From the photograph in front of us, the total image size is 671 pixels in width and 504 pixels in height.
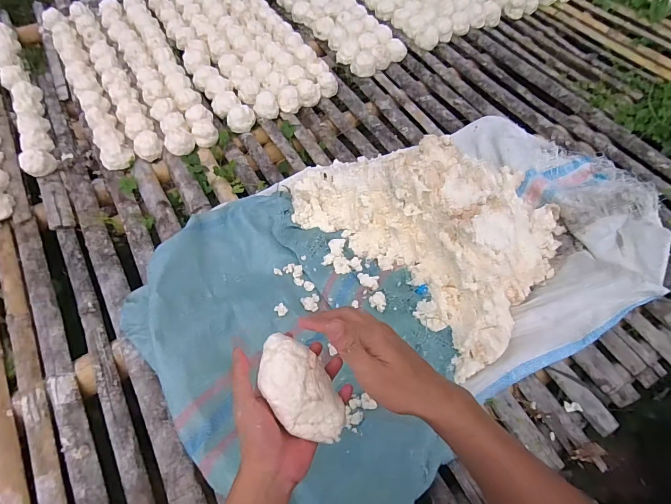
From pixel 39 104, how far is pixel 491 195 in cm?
119.5

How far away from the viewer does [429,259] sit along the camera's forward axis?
78.4 cm

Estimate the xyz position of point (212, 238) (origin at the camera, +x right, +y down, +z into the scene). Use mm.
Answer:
(-265, -29, 808)

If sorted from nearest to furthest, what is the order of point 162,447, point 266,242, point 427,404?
1. point 427,404
2. point 162,447
3. point 266,242

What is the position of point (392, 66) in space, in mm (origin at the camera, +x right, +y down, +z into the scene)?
(175, -568, 1154)

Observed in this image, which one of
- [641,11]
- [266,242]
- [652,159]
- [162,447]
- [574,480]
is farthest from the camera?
[641,11]

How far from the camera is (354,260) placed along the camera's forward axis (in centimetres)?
80.3

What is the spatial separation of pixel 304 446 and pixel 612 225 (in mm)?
751

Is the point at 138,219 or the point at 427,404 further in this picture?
the point at 138,219

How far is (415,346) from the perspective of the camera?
0.709 m

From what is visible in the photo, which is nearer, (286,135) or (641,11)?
(286,135)

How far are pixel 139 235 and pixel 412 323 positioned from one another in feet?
2.078

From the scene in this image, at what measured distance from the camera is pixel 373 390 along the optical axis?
351mm

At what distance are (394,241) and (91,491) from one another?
69.6 cm

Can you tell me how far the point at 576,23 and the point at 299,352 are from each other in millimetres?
1456

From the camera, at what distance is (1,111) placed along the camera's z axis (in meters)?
1.047

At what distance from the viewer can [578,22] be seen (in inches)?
48.82

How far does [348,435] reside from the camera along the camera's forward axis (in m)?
0.612

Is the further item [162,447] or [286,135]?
[286,135]

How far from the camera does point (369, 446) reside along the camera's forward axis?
0.587 meters

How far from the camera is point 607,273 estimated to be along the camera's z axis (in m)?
0.671

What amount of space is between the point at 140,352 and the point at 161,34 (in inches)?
39.72

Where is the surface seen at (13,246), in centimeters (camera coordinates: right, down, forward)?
(-72.1, -1.1, 84.1)
